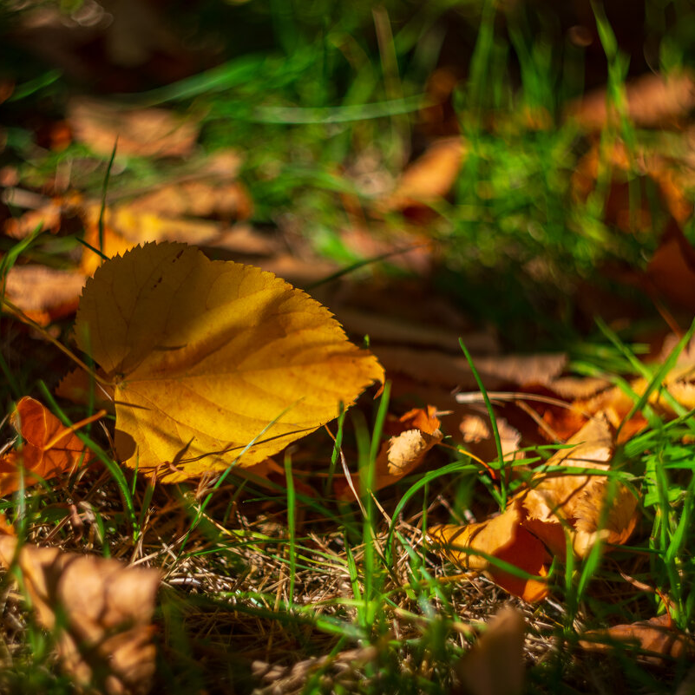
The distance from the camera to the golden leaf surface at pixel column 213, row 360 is 25 centimeters.
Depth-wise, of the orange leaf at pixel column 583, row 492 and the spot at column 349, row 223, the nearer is the orange leaf at pixel column 583, row 492.
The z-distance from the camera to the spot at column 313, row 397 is 24 centimeters.
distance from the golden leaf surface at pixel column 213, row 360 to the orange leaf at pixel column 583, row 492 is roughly 10 centimeters
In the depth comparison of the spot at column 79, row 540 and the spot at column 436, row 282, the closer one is the spot at column 79, row 540.
